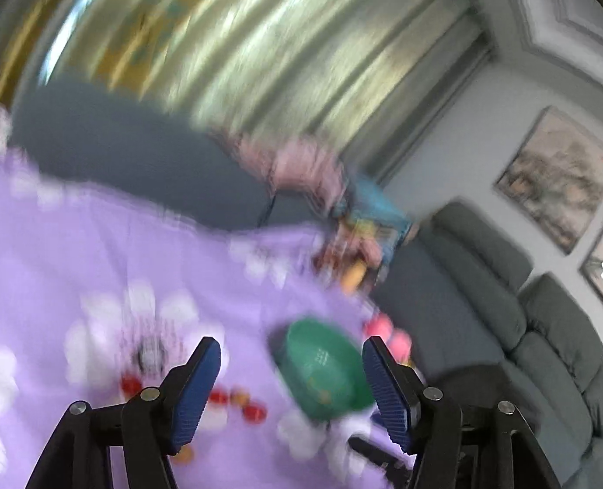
Prompt: Along the viewing direction, how far away is pixel 434,288?
Response: Approx. 96.1 centimeters.

Prompt: Between pixel 235,438 and pixel 418,56, how far is it?
Response: Approx. 179.9 centimeters.

Prompt: Work out how far pixel 157,251 is from the camera's viewpoint.
Response: Approx. 43.9 centimeters.

